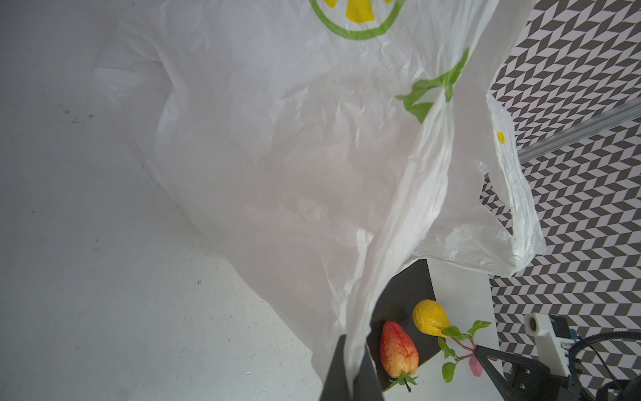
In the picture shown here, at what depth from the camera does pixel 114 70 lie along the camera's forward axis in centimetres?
24.7

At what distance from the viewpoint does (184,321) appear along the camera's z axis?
0.756 ft

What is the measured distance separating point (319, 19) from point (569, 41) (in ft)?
2.089

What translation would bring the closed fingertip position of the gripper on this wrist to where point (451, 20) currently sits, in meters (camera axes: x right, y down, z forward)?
(0.053, -0.137, 0.011)

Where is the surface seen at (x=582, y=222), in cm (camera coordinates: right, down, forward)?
(67.0, 1.3, 62.4)

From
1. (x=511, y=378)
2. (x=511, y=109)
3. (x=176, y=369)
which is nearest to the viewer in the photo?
(x=176, y=369)

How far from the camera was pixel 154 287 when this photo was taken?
0.223 m

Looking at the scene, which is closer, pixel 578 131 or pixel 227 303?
pixel 227 303

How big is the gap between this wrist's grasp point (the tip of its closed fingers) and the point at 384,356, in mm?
302

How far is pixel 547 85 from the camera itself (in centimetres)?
55.3

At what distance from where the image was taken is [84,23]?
0.242 meters

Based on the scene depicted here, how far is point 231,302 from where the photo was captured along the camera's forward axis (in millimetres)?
262

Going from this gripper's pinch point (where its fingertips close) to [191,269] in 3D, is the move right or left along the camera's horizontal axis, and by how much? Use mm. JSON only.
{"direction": "left", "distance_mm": 162}

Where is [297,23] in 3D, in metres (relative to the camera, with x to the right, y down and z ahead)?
(-0.024, -0.101, 0.126)

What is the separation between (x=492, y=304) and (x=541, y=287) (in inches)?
5.69

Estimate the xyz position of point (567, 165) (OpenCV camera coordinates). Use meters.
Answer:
(0.680, -0.144, 0.676)

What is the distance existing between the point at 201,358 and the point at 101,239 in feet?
0.467

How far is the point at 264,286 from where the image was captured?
0.274 m

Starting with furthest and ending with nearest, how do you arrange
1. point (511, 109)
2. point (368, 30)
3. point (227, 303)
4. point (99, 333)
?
point (511, 109), point (227, 303), point (99, 333), point (368, 30)

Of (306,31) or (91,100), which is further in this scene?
(91,100)

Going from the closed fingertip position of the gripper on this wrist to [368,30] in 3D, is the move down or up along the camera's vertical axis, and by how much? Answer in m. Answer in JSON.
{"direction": "up", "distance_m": 0.145}

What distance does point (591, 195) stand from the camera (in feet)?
2.031

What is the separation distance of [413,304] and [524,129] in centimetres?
63.0

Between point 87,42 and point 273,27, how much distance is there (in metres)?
0.266

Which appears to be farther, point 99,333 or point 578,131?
point 578,131

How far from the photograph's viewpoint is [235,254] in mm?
265

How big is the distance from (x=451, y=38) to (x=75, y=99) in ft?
1.100
